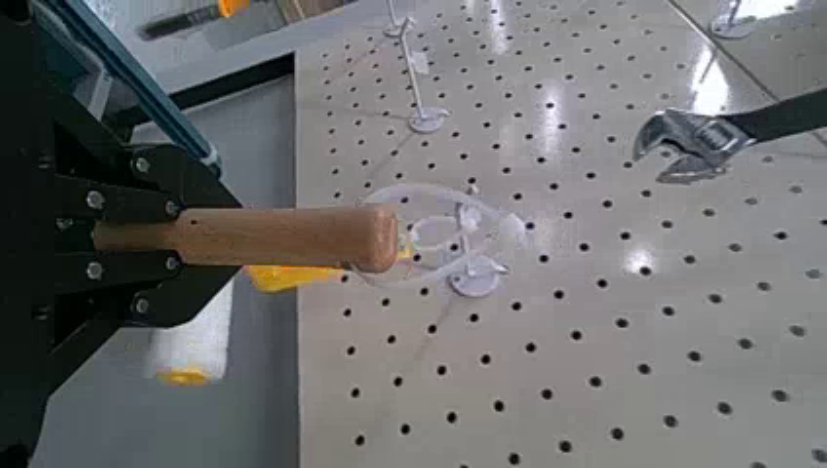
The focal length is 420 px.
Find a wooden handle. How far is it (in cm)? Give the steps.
Pixel: (320, 236)
Opposite edges: (245, 209), (245, 264)
Span in pixels = 264 - 209 = 55 px
True span: about 1.4 cm
Depth = focal length * true span / span in pixels = 420 * 1.4 / 55 = 10.7 cm
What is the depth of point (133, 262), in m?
0.09
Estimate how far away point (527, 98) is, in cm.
38.5
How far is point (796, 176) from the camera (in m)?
0.29
